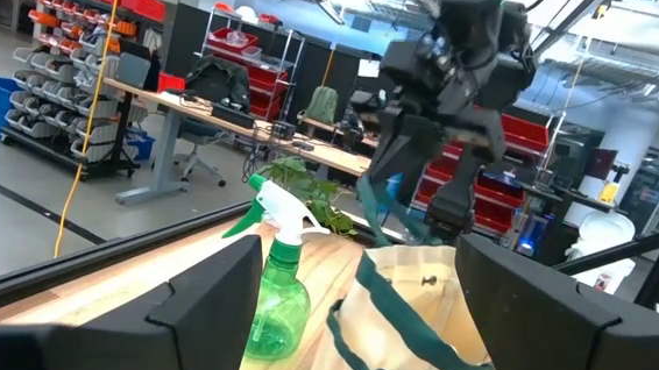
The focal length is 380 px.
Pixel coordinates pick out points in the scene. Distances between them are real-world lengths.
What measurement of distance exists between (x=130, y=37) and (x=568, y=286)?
10.204 feet

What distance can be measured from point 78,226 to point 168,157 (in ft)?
3.12

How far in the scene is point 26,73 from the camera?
9.657 ft

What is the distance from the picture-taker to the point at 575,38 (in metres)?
3.95

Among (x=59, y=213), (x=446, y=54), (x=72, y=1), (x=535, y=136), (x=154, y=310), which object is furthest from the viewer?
(x=535, y=136)

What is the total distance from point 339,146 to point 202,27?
7.313 feet

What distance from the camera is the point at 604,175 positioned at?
3.46 meters

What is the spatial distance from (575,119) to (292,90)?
319.0 cm

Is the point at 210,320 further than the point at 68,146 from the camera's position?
No

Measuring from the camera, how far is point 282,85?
4.23 meters

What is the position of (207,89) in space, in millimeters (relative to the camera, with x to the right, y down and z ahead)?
(-1068, -842, 3305)

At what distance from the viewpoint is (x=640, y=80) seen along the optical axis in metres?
4.00

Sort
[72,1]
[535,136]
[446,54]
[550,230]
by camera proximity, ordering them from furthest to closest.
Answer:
[535,136] > [550,230] > [72,1] > [446,54]

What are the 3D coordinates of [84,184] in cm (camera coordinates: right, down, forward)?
(-179.2, -0.4, 272.5)

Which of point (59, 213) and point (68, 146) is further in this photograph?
point (68, 146)

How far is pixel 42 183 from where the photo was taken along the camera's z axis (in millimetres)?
2532

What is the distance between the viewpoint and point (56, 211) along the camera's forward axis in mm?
2246

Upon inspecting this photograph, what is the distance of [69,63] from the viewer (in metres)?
2.88

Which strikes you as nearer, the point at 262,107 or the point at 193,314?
the point at 193,314

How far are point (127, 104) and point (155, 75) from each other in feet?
1.50

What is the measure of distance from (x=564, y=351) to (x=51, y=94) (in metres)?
3.52

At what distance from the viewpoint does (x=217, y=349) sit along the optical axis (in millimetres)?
74

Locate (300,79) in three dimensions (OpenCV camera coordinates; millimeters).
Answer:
(-324, -1190, 4275)
